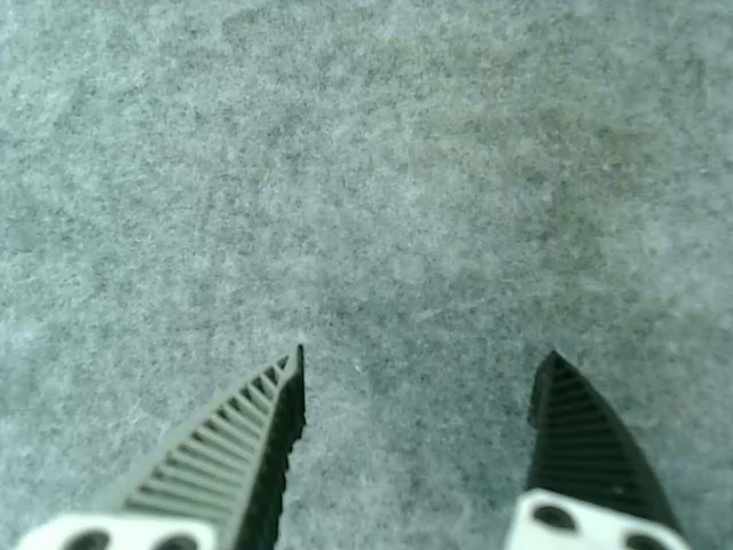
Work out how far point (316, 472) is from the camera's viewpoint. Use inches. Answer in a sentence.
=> The distance between the lens and point (316, 472) is 5.0 in.
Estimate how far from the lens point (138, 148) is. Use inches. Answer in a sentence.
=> The estimated depth of point (138, 148) from the camera is 5.5 in.
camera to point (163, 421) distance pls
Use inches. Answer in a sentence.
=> The z-distance from the camera to point (163, 421) is 5.2 in.
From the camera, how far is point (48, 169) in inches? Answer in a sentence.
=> Along the camera's viewing axis, point (48, 169) is 5.5 in out.
